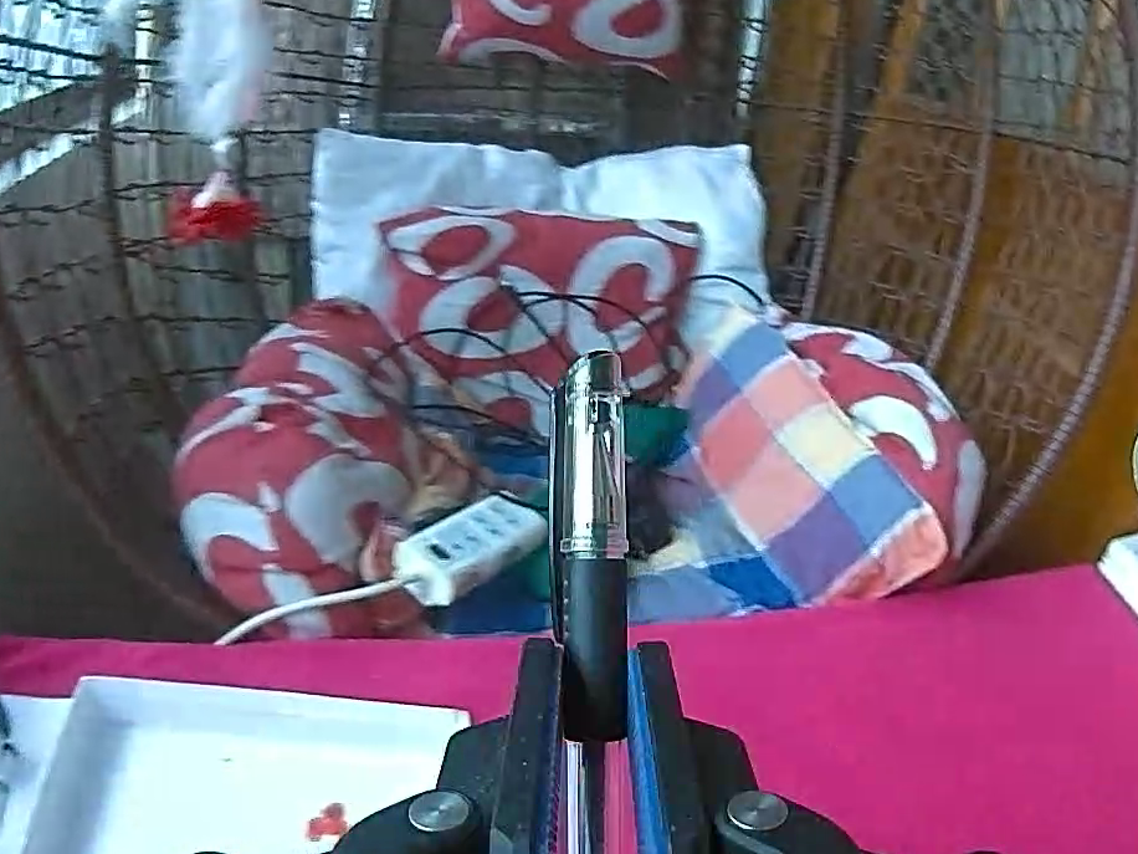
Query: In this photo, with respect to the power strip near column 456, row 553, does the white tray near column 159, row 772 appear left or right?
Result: left
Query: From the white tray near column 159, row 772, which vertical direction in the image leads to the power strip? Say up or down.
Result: up
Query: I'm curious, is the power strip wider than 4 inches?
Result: no
